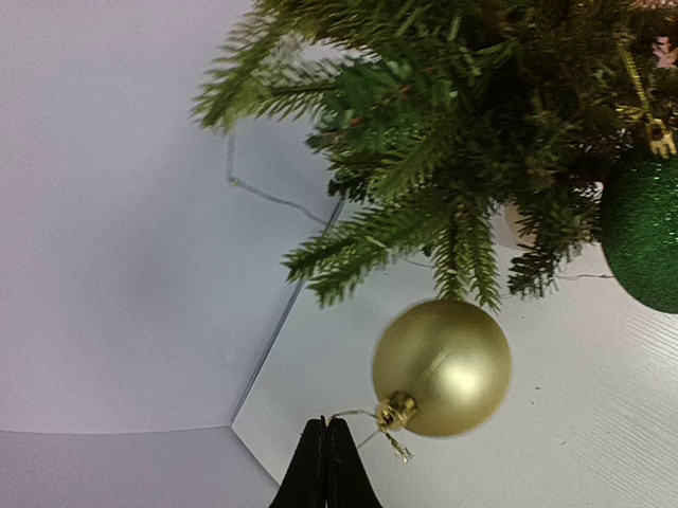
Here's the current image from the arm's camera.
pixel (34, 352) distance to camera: 12 inches.
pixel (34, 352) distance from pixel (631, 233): 21 inches.
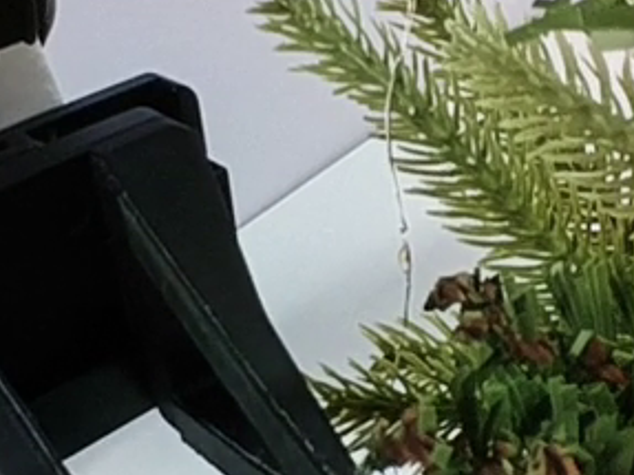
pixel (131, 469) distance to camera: 20 inches.
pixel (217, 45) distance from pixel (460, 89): 18 inches.
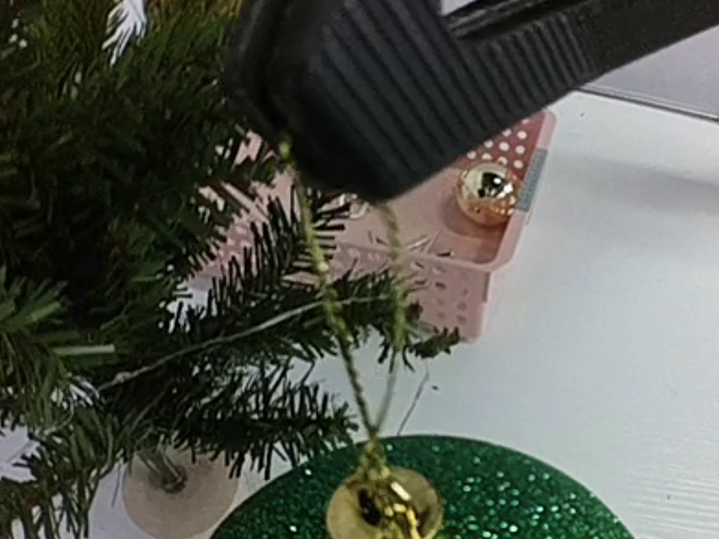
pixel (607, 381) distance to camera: 16 inches.
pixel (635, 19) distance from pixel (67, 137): 5 inches.
